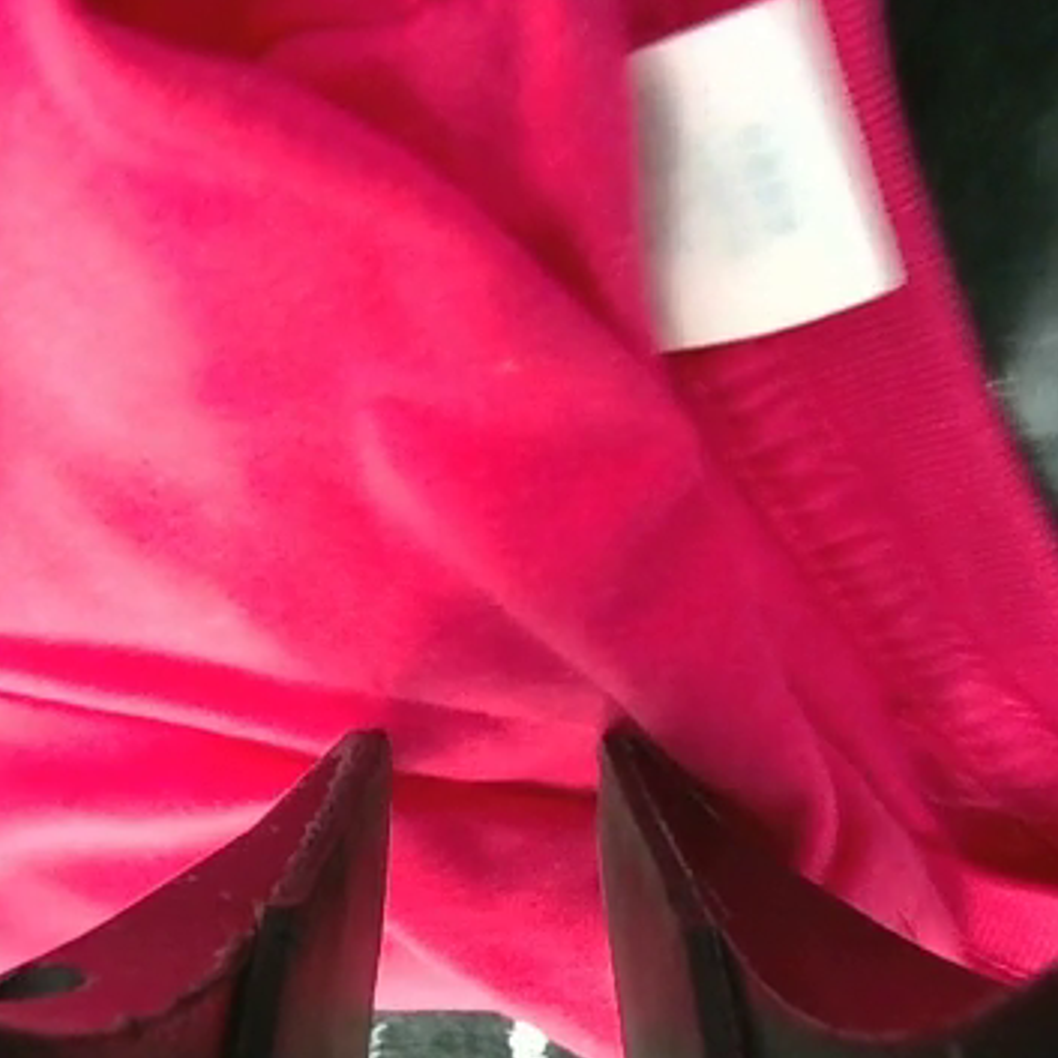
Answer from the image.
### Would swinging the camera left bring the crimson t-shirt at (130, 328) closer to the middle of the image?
yes

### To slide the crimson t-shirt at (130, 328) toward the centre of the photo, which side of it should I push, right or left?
left

